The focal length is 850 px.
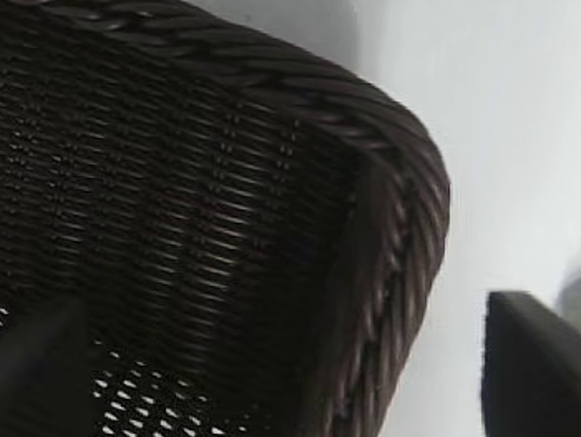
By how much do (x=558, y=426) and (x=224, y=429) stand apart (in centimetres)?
25.3

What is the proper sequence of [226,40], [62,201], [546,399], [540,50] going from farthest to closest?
[62,201], [540,50], [226,40], [546,399]

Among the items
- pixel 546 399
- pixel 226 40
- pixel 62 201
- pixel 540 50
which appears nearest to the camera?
pixel 546 399

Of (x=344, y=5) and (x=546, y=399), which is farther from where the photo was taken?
(x=344, y=5)

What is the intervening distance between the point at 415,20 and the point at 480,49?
2.5 centimetres

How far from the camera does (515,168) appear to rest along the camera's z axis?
300mm

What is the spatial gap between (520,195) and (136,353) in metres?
0.161

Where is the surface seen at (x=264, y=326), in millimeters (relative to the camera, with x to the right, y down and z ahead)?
(-10, 41, 332)

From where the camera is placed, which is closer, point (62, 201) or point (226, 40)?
point (226, 40)

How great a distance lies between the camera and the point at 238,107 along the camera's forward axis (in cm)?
31.7

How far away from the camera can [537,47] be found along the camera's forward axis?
11.47 inches

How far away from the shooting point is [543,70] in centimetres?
29.2

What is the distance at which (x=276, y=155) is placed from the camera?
1.040 feet

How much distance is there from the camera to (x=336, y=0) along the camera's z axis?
0.998 feet

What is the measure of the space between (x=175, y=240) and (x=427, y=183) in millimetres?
151

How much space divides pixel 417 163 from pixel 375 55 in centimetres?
11.0

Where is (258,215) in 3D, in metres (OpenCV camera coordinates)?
(-0.012, -0.001, 0.323)

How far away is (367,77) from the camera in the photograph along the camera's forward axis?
0.306 m

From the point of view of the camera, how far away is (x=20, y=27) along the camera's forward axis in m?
0.333

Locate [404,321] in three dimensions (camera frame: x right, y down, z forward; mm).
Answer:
(28, 25, 215)

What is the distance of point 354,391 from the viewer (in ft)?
0.731

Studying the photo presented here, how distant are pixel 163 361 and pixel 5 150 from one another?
106 mm

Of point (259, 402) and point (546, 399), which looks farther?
point (259, 402)
